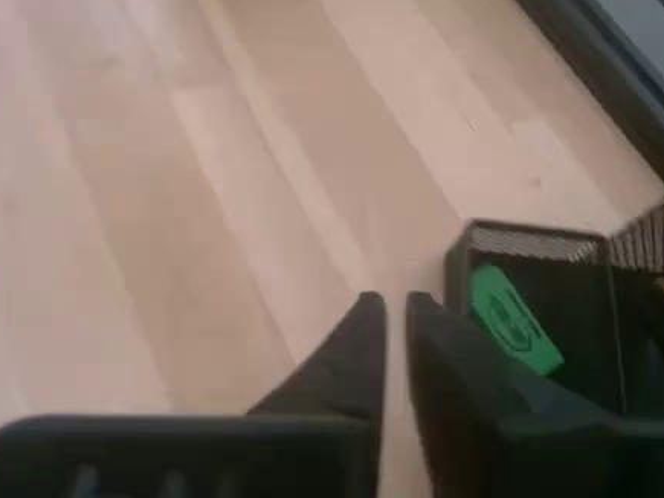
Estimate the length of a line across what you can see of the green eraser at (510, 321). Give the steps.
Real span ≈ 4.8 cm
Edges: (473, 272), (549, 373)
Span in the image = √((549 − 473)² + (373 − 272)²) = 126 px
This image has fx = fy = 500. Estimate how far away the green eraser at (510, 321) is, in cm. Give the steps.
Distance from the camera = focal length × real span ÷ span in the image = 500 × 4.8 ÷ 126 = 19.0 cm
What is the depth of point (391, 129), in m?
0.236
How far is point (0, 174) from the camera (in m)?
0.216
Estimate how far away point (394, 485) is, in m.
0.181
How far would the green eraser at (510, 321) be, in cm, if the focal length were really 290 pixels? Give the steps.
Distance from the camera = focal length × real span ÷ span in the image = 290 × 4.8 ÷ 126 = 11.0 cm
